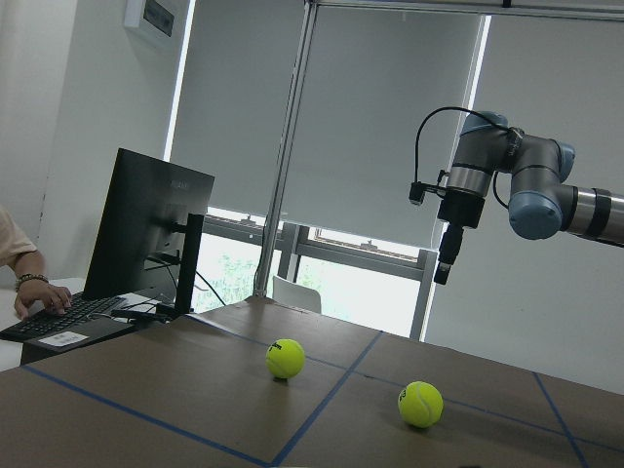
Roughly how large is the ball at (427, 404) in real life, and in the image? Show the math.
Actual size ≈ 6.8 cm
Opposite edges: (398, 404), (443, 404)
Apparent size = 443 − 398 = 45 px
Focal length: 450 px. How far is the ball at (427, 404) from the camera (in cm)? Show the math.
Distance = focal length × actual size ÷ apparent size = 450 × 6.8 ÷ 45 = 68.0 cm
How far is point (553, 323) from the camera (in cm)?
215.5
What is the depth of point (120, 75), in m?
2.364
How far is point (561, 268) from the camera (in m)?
2.153
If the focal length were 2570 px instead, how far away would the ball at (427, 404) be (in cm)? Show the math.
Distance = focal length × actual size ÷ apparent size = 2570 × 6.8 ÷ 45 = 388.4 cm
